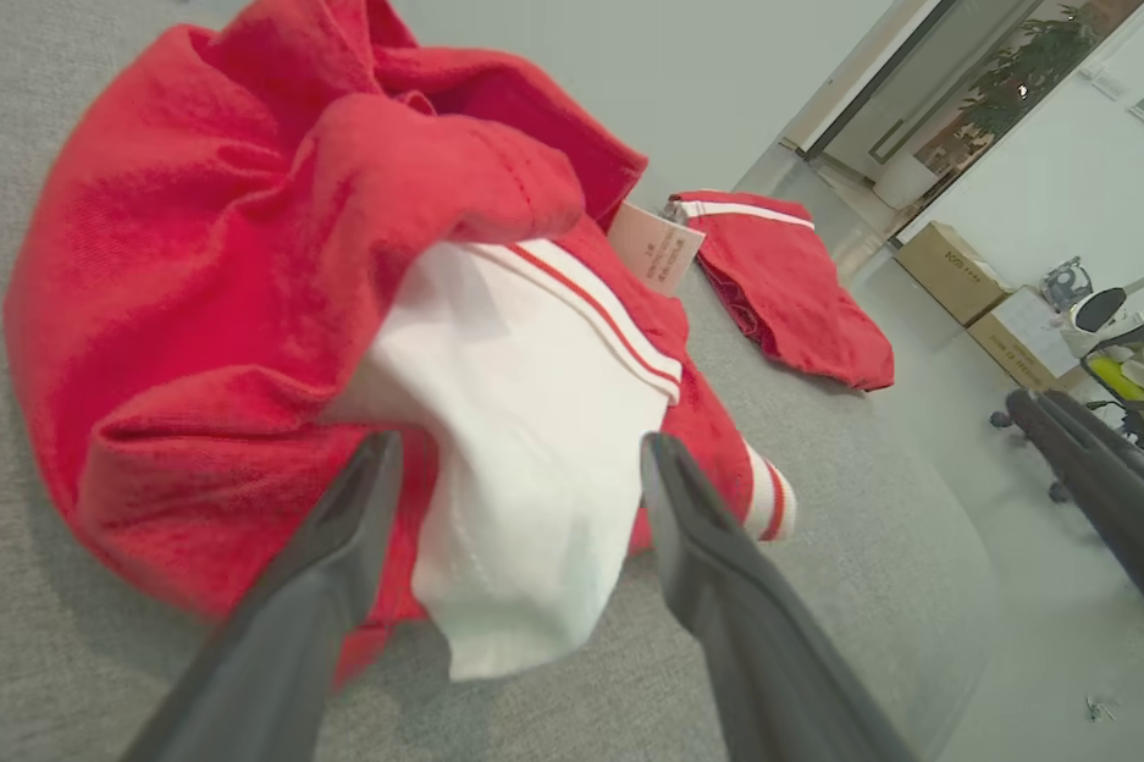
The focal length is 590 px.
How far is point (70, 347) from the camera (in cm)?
9.5
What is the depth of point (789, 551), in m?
0.258
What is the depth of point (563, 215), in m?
0.121
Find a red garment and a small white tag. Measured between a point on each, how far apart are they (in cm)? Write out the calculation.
Red garment: at (764, 258), depth ≈ 41.5 cm
Small white tag: at (656, 246), depth ≈ 20.9 cm
Gap across the image ≈ 14.0 cm
Depth gap = 41.5 − 20.9 = 20.6 cm
Straight-line distance = √(gap across the image² + depth gap²) = √(14.0² + 20.6²) = 24.9 cm
